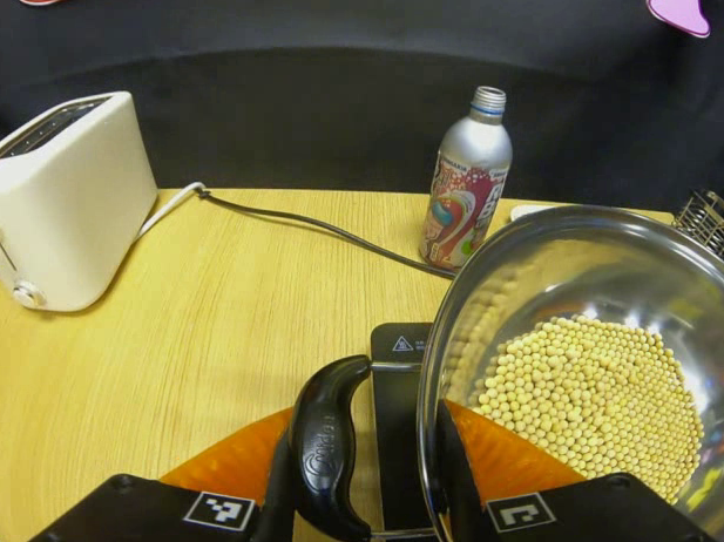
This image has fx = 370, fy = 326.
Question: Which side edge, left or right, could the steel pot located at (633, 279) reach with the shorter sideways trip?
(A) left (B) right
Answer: B

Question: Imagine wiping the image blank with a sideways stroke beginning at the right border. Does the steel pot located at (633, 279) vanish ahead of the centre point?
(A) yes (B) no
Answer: A

